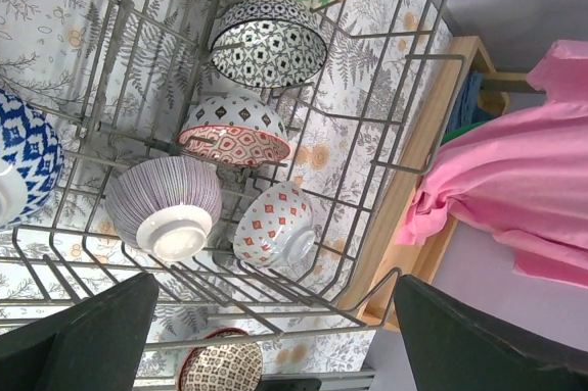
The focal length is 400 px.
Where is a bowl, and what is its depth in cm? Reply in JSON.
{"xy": [7, 148], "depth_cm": 25.3}
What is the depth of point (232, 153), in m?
0.45
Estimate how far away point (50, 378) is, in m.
0.08
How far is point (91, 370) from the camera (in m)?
0.10
